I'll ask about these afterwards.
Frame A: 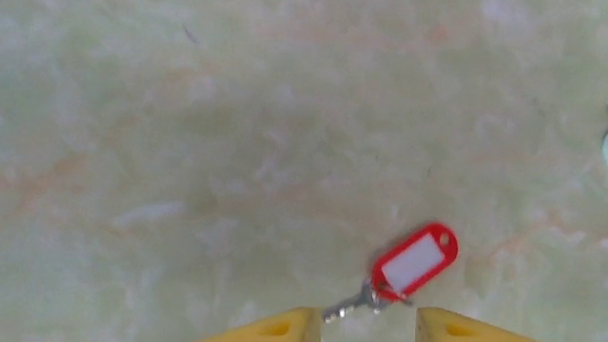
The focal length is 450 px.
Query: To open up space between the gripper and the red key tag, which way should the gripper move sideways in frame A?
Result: Left.
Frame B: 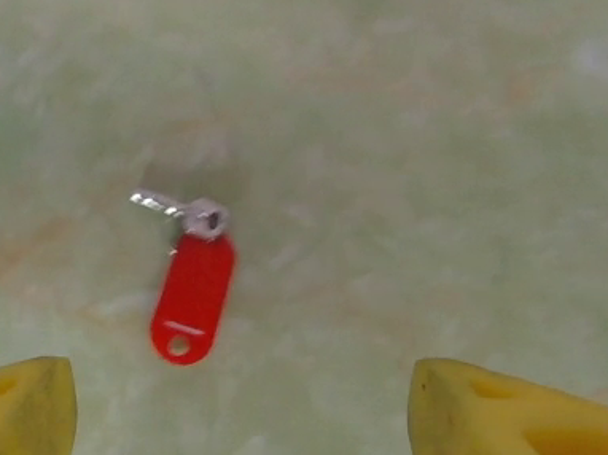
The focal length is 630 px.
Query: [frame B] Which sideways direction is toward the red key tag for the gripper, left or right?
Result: Left.
